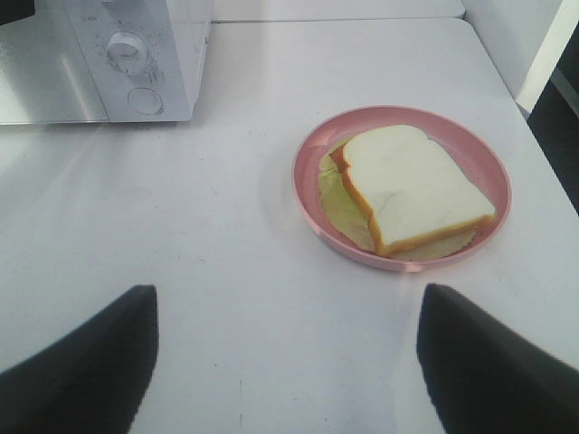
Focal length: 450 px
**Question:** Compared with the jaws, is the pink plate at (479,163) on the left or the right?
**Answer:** Right!

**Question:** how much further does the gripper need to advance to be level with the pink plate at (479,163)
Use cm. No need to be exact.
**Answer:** I'd say 34 cm.

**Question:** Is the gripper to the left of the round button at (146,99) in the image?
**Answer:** No

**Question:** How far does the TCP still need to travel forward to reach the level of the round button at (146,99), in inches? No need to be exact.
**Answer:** About 16 in along the axis.

